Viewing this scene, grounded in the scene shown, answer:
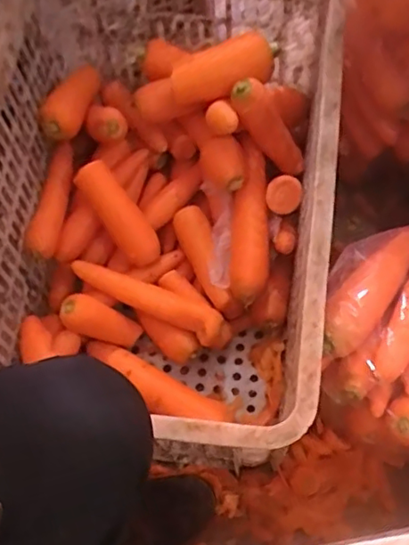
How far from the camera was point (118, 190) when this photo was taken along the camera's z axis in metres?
0.723

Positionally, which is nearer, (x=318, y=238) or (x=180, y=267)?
(x=318, y=238)

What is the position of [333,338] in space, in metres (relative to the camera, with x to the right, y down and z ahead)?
(0.119, 0.061, 0.534)

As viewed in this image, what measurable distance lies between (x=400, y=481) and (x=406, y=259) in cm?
29.7

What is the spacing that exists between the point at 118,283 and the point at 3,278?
0.126 meters

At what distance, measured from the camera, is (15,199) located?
0.699m

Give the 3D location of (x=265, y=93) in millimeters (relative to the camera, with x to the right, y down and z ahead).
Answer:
(67, -188, 663)

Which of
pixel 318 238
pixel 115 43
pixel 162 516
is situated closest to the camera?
pixel 318 238

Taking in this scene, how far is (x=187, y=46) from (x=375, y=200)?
1.072ft

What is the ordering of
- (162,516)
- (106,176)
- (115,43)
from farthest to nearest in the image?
(115,43) > (106,176) > (162,516)

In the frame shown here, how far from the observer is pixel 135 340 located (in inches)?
29.89

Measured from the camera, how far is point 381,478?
0.700m

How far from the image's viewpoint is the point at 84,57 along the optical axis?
0.817 meters

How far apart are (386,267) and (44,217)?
413mm

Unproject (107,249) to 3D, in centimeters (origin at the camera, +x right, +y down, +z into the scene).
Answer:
(-12.2, -2.6, 77.8)

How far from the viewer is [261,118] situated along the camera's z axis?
27.22 inches

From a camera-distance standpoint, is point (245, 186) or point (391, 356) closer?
point (391, 356)

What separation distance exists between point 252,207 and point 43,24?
1.015 feet

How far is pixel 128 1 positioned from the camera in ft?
2.483

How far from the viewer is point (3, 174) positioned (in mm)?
670

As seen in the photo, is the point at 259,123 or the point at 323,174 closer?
the point at 323,174

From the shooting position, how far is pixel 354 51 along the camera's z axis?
0.657 m

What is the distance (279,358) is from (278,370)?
0.015 meters
